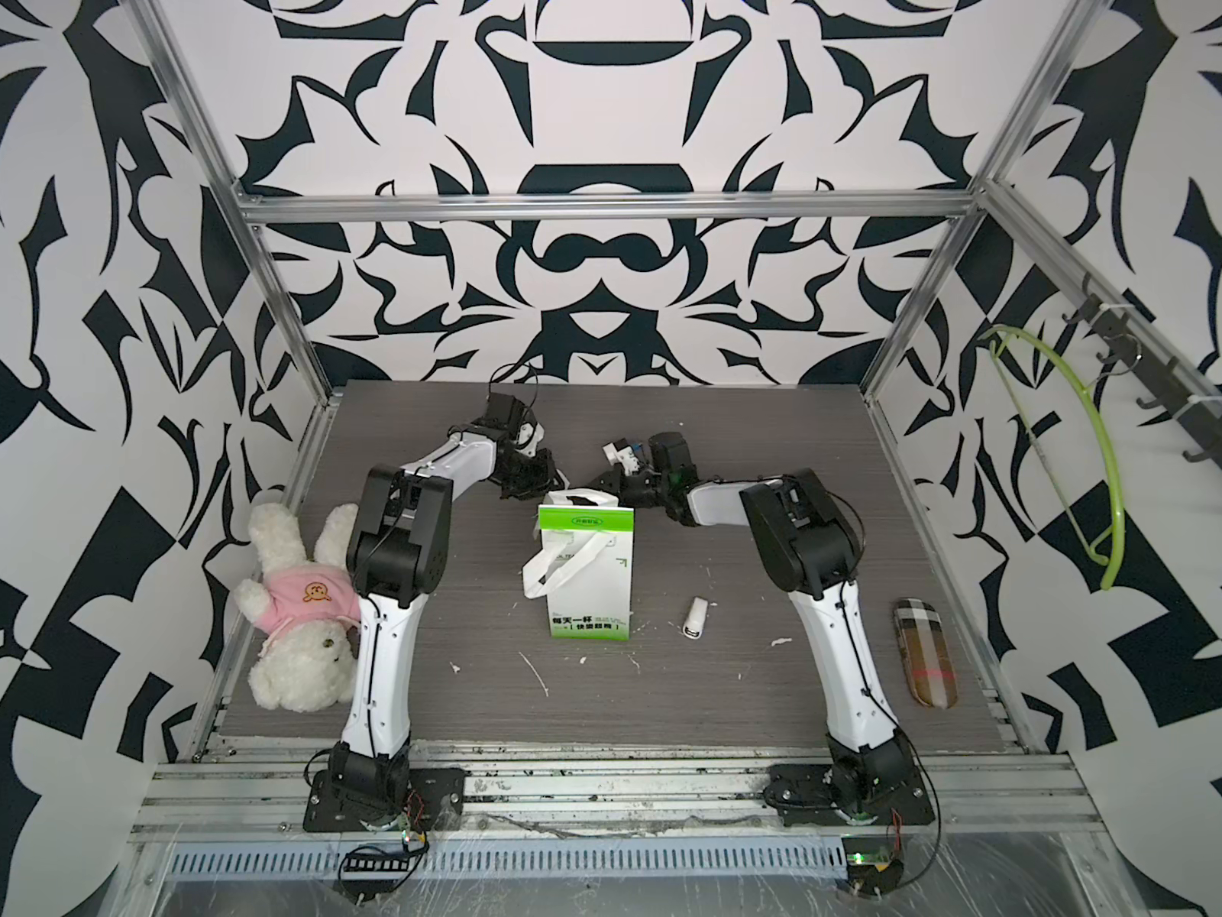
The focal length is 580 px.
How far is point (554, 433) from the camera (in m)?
1.05
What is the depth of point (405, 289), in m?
1.08
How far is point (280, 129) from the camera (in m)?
0.86
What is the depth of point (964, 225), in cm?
95.9
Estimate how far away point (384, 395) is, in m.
1.25
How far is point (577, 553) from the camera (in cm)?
73.4
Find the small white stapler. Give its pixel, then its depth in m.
(691, 630), 0.887 m
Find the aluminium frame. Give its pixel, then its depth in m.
(977, 204), 0.922 m
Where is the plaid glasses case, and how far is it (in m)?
(925, 646), 0.851 m
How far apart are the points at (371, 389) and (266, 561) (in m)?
0.47
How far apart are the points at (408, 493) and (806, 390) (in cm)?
92.4
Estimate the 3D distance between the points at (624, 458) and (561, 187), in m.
0.47
